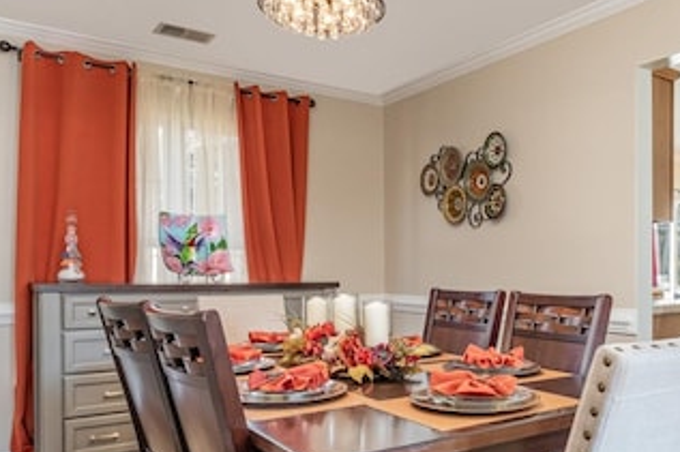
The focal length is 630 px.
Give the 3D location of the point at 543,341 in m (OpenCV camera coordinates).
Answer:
(0.72, 0.41, 2.13)

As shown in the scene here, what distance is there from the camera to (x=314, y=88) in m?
4.68

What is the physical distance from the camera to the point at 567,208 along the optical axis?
10.6 ft

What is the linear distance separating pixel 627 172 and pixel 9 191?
3255mm

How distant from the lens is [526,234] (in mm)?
3499

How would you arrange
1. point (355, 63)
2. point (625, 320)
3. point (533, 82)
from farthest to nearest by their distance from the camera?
point (355, 63), point (533, 82), point (625, 320)

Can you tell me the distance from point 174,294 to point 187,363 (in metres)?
2.42

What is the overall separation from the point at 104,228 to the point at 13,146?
61 centimetres

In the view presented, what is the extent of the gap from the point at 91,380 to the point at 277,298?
3.99ft

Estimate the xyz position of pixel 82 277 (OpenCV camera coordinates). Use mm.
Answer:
(-1356, 300, 3746)

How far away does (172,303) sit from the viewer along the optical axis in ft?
12.0

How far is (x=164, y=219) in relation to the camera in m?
4.11

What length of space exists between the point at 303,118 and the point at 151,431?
3036mm

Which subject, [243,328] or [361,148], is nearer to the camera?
[243,328]

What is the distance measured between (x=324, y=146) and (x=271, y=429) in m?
3.56

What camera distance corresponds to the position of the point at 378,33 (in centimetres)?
365

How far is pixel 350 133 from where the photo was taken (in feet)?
15.8

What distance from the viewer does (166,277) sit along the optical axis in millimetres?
4099

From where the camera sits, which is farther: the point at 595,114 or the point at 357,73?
the point at 357,73

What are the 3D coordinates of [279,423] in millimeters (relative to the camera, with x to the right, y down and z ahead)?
(-121, 422, 1358)

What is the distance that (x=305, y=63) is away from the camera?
13.8 feet

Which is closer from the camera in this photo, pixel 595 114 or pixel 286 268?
pixel 595 114

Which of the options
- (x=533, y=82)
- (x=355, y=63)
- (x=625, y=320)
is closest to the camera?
(x=625, y=320)
